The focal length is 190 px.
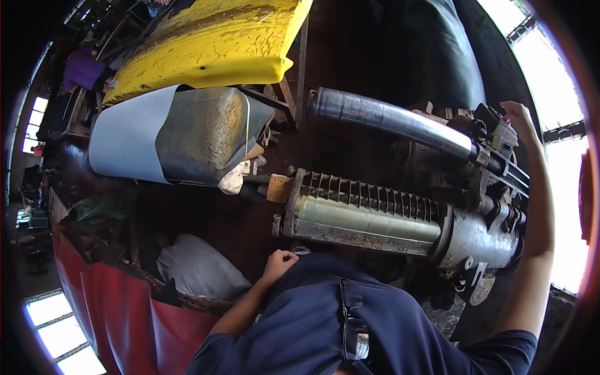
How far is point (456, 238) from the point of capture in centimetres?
24.4

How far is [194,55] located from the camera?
49.1 centimetres

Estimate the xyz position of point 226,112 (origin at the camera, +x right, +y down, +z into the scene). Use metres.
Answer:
(-0.216, -0.243, 0.493)

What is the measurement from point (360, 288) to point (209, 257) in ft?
3.919

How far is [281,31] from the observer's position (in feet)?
1.529

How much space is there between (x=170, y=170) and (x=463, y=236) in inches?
30.20

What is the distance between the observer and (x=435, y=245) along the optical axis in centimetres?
25.9

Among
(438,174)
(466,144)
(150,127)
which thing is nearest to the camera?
(466,144)

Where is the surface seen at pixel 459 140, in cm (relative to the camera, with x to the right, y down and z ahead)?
(22.4, -7.9, 19.5)

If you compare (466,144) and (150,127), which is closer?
(466,144)

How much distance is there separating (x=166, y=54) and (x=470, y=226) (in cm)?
116.6

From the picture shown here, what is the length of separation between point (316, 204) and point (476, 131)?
1.233 feet

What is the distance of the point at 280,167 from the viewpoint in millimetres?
1277

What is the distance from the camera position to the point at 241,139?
0.600 meters

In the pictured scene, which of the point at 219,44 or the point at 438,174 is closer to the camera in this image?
the point at 438,174

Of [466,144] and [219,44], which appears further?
[219,44]

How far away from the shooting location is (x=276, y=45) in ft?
1.512

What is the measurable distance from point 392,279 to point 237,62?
1.496m

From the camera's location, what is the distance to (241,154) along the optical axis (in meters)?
0.589

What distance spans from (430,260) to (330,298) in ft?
0.632

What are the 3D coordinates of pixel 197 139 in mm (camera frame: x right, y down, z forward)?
(-295, -161, 477)

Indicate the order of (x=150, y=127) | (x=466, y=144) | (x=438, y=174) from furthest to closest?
(x=150, y=127) > (x=438, y=174) > (x=466, y=144)

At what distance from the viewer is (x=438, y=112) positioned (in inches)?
20.02
